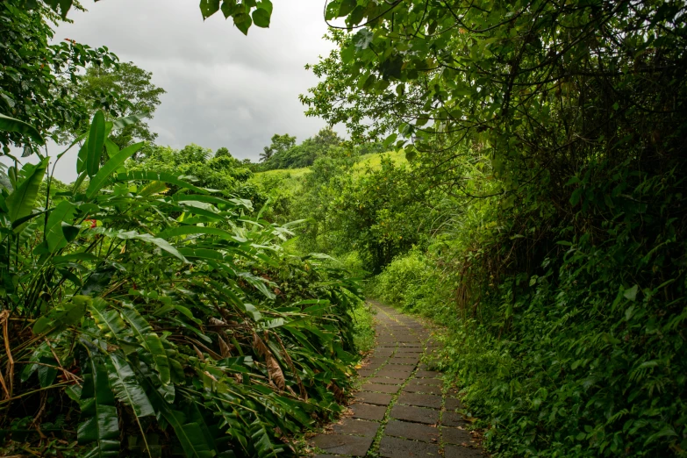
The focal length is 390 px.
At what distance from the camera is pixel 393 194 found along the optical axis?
581cm

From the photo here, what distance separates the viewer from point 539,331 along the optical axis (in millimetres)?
3023

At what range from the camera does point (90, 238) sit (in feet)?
8.05

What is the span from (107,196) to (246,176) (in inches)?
415

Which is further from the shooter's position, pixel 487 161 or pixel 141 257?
pixel 487 161

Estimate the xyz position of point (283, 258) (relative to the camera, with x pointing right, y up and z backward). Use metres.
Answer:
(-0.58, -0.29, -3.78)

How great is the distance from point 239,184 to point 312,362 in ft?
27.6

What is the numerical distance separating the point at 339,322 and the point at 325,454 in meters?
1.75

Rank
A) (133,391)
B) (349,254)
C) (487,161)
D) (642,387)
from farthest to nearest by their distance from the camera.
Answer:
(349,254), (487,161), (642,387), (133,391)

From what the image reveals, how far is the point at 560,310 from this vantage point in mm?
2861

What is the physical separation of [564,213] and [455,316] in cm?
209

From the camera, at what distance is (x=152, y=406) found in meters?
1.55

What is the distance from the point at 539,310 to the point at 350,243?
11066mm

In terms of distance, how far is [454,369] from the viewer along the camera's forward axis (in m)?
3.97

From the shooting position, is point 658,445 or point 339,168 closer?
point 658,445

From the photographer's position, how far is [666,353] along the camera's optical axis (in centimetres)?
181

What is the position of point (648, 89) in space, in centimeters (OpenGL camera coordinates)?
(181, 83, -230)

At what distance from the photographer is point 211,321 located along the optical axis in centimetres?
248

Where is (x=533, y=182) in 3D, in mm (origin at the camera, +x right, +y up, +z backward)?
(1406, 348, -2889)

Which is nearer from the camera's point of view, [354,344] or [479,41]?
[479,41]

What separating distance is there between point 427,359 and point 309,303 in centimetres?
205

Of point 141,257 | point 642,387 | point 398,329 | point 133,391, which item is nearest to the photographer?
point 133,391

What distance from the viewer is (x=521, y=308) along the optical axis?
356 cm
